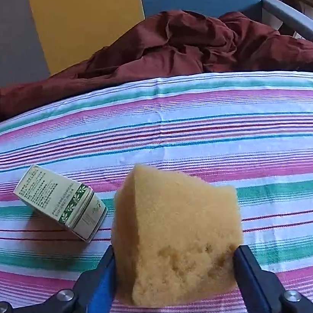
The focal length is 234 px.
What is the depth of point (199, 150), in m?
0.187
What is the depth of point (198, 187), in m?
0.110
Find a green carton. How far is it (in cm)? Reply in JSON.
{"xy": [63, 207], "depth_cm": 13.7}
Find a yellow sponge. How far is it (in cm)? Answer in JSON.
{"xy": [177, 237], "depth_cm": 9.7}
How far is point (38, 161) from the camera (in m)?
0.208
